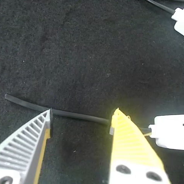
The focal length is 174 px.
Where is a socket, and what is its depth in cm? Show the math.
Location: (174, 131)
Edge pixels: (172, 115), (172, 149)
Span in pixels = 149 - 115 = 34 px
Actual span ≈ 2.8 cm
Distance from the camera = focal length * actual span / span in pixels = 174 * 2.8 / 34 = 14.3 cm
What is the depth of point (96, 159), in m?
0.151
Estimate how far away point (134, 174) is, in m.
0.073
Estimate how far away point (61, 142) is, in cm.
15.1
